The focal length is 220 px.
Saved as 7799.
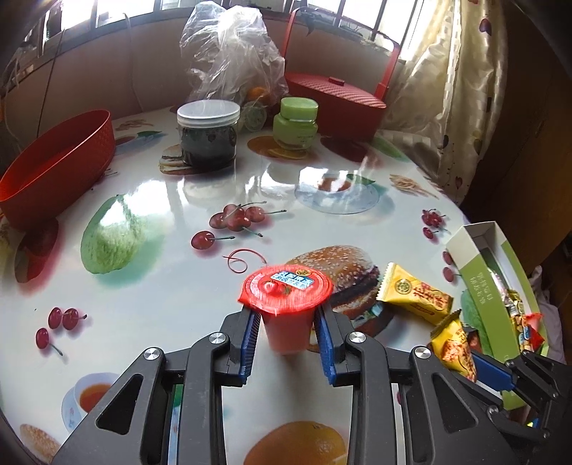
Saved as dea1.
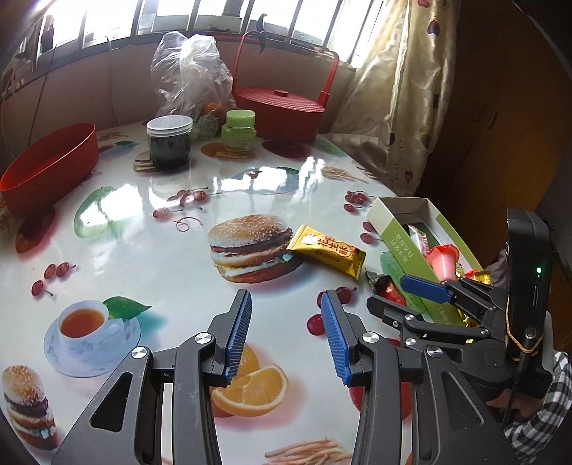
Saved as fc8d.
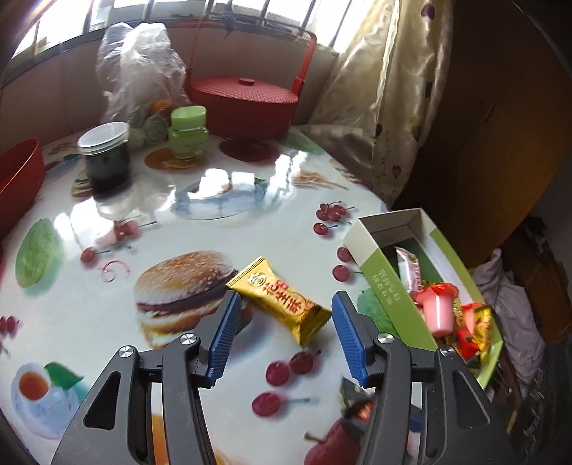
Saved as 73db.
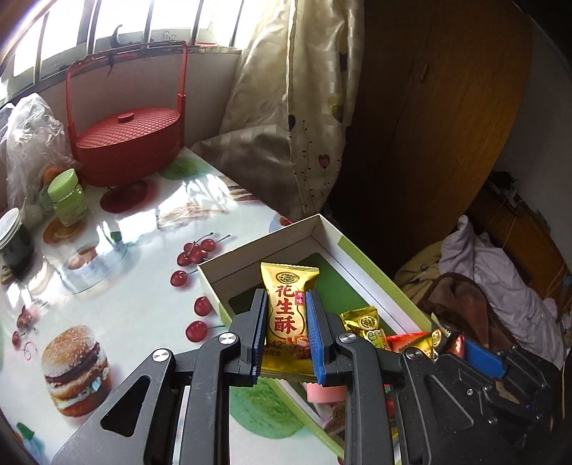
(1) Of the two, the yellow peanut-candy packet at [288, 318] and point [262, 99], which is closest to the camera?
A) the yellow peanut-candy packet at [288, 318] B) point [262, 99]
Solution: A
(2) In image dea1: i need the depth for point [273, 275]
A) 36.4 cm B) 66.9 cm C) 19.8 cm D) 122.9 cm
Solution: C
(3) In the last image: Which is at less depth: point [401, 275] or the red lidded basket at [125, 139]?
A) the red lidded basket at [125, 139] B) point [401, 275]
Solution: A
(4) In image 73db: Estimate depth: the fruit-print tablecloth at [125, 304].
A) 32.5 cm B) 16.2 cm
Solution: B
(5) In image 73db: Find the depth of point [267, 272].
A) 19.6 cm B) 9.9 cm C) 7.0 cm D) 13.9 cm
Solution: D
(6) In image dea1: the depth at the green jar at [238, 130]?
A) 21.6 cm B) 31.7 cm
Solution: B
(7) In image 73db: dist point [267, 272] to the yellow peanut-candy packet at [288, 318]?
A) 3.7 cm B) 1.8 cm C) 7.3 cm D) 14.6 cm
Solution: A
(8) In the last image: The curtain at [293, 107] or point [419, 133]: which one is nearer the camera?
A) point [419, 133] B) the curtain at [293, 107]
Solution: B
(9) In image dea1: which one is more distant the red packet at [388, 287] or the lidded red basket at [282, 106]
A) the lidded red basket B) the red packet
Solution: A
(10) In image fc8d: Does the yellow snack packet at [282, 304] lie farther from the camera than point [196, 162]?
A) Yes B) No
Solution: B
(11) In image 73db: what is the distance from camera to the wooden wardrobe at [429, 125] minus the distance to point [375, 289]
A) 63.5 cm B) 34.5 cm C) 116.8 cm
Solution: B
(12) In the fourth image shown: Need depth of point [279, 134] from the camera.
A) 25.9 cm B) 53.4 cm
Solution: B
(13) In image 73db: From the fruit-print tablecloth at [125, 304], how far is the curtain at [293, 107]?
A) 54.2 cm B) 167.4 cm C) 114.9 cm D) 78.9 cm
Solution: A
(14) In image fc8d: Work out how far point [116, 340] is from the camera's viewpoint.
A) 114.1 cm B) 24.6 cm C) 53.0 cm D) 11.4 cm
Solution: D
